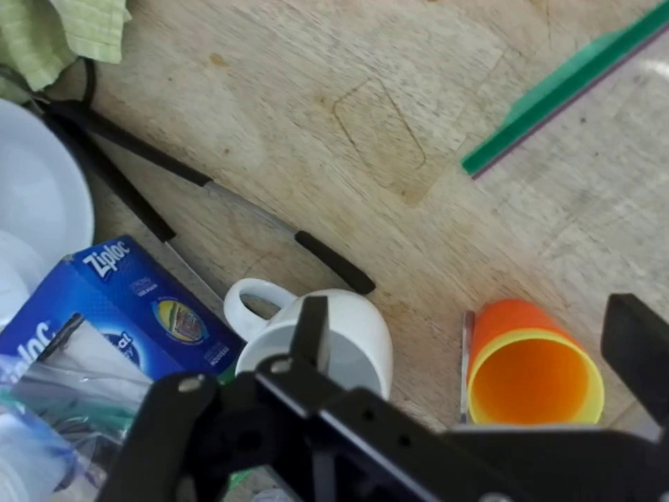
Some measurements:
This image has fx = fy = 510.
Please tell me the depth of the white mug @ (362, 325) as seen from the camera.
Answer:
32.1 centimeters
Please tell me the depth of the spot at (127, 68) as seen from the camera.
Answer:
39.6 centimeters
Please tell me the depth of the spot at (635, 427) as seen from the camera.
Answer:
38.3 centimeters
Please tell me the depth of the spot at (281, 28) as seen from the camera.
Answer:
36.8 centimeters
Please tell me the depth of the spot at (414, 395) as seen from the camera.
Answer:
41.3 centimeters
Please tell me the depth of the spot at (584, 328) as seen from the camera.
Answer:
37.2 centimeters
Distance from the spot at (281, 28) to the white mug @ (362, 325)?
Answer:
21.7 centimeters
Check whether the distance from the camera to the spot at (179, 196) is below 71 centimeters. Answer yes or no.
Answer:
yes
